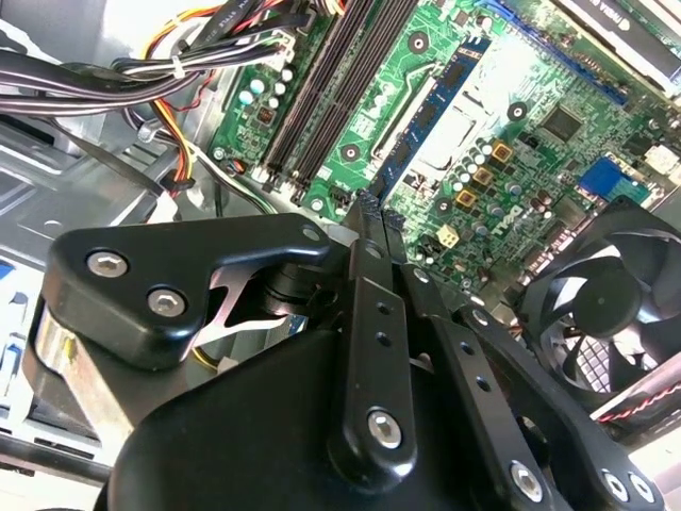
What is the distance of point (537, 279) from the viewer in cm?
26.1

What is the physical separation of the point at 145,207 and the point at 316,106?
0.114 m

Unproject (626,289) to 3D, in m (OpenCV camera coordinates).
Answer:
(0.141, 0.018, 0.205)

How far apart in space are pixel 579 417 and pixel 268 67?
0.747 feet

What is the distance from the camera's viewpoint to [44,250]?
154 mm

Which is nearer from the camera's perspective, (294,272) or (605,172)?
(294,272)

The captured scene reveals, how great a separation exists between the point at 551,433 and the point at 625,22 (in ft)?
0.559

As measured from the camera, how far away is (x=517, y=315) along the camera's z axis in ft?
0.873

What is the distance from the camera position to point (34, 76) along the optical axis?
157mm

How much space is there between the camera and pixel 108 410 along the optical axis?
0.067 m

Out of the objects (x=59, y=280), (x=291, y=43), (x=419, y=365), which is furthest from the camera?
(x=291, y=43)

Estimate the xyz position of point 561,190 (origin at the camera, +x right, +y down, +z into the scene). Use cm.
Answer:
(15.1, -4.3, 28.4)

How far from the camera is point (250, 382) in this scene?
6.9 cm

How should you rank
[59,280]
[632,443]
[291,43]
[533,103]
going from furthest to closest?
[533,103]
[291,43]
[632,443]
[59,280]

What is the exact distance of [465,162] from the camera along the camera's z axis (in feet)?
0.898

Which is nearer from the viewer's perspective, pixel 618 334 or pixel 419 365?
pixel 419 365

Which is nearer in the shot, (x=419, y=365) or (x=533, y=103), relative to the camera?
(x=419, y=365)

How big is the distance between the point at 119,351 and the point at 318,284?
0.174 feet

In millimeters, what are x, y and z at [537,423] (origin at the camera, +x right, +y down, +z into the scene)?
(45, 38, 94)

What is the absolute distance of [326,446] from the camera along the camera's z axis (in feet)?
0.210

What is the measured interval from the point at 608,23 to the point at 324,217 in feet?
0.636

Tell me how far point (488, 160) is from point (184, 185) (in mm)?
192

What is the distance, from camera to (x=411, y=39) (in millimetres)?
235
